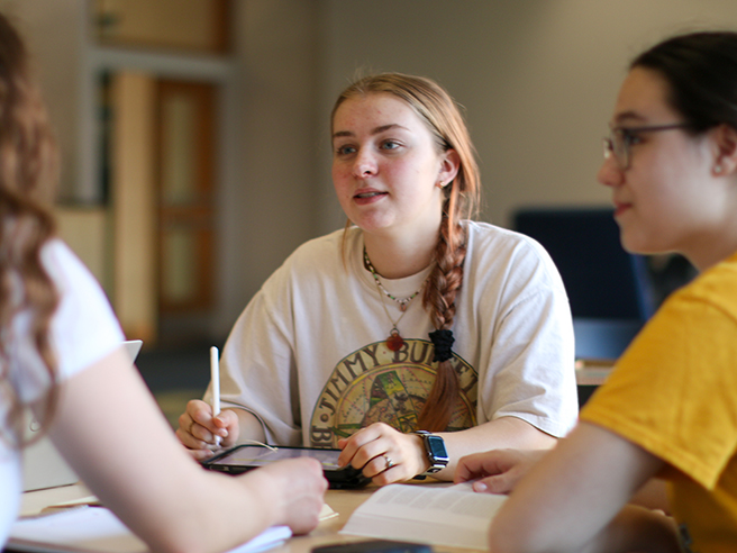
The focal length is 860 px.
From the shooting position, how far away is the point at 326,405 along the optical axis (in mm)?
1716

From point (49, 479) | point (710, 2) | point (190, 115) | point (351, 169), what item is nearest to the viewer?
point (49, 479)

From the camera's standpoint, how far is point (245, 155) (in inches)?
309

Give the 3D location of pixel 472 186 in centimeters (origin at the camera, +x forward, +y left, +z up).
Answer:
(183, -22, 19)

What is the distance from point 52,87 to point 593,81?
4.14m

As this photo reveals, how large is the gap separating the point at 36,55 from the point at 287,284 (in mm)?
1009

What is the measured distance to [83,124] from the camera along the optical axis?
7.07 meters

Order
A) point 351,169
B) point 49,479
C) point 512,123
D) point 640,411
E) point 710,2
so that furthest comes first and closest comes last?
point 512,123 → point 710,2 → point 351,169 → point 49,479 → point 640,411

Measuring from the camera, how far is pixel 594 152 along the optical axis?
17.2ft

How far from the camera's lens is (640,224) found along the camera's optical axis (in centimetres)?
103

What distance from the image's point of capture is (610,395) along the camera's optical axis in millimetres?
890

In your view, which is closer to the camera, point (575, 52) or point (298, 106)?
point (575, 52)

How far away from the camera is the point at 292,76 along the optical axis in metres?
7.76

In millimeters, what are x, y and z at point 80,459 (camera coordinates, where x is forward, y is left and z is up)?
(842, 284, -180)

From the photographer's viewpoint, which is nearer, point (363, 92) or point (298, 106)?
point (363, 92)

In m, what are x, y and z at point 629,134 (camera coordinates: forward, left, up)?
(1.01, -0.31, 0.17)

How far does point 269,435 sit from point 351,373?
22 centimetres

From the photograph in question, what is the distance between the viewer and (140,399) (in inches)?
33.5

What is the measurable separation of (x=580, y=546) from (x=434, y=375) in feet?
2.42

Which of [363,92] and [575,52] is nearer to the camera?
[363,92]

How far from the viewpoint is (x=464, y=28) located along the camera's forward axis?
598 centimetres

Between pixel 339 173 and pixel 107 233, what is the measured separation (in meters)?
5.70

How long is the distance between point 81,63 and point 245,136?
61.6 inches
